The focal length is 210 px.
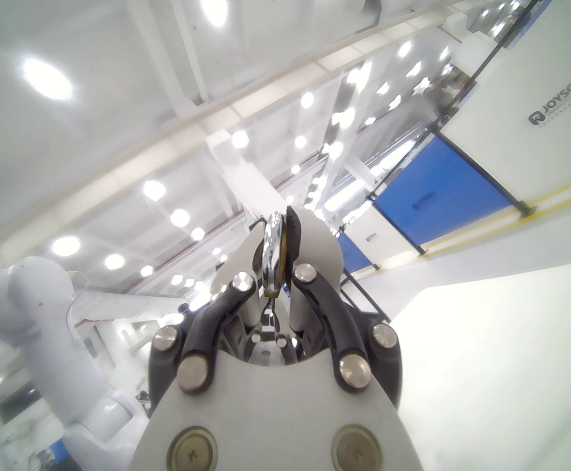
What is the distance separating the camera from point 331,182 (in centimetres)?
583.3

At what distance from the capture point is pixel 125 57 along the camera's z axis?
1.978 metres

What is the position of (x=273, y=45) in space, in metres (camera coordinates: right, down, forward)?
(-0.070, -2.392, 2.739)

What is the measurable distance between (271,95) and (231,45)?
2.410 feet

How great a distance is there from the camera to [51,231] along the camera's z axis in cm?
233.1

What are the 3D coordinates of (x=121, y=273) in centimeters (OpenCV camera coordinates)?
(-322.5, 96.5, 428.6)

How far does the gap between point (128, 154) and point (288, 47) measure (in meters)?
2.589

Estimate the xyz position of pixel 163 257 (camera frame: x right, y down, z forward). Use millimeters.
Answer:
(-2576, 687, 4753)

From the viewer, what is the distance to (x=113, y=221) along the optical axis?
3219mm

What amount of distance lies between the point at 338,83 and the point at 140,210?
407.3cm

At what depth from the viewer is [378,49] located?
3.201 meters

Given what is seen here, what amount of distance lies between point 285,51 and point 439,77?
3.722 m

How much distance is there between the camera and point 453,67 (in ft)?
12.757

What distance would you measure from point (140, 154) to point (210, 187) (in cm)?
142.6

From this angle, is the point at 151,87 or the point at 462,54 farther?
the point at 462,54

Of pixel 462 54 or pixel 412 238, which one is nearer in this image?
pixel 412 238

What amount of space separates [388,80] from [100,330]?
8085 mm

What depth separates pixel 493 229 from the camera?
192.2 cm

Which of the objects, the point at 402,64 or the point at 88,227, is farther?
the point at 402,64

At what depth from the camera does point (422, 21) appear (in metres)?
3.422

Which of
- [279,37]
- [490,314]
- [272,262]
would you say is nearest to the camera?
[272,262]

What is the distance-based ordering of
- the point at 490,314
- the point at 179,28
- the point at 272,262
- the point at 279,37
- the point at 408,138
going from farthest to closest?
the point at 408,138 > the point at 279,37 > the point at 179,28 > the point at 490,314 > the point at 272,262

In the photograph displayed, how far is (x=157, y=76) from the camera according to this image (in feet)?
7.523
